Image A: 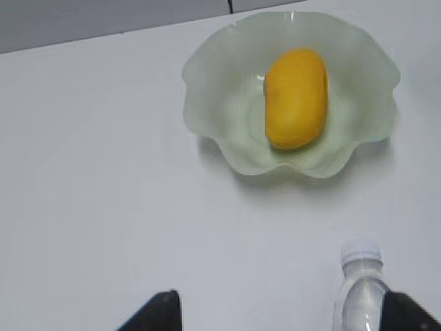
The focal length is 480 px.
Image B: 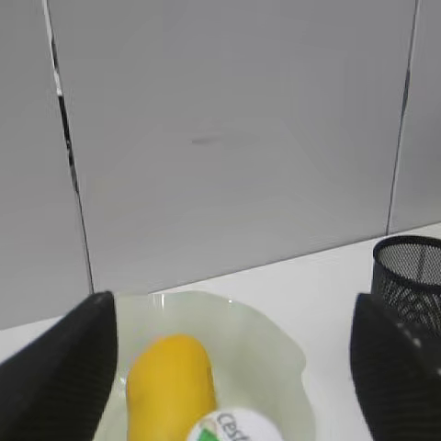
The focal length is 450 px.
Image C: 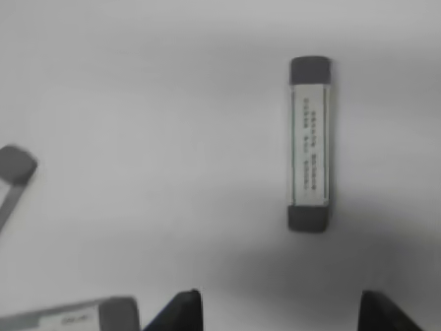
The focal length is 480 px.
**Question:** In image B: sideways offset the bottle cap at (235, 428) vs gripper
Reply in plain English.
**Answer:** Estimate: 2 millimeters right.

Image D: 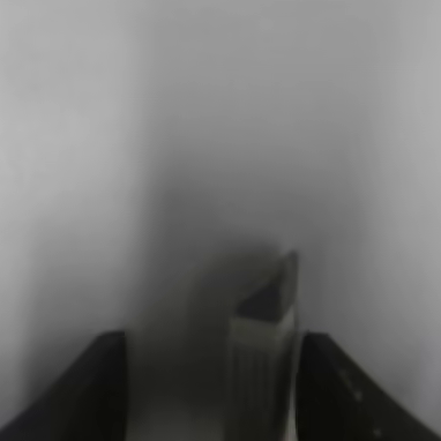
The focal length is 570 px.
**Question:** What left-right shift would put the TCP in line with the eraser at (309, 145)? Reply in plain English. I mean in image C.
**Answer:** About 13 millimeters right.

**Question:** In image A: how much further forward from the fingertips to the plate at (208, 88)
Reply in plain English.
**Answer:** Around 398 millimeters to go.

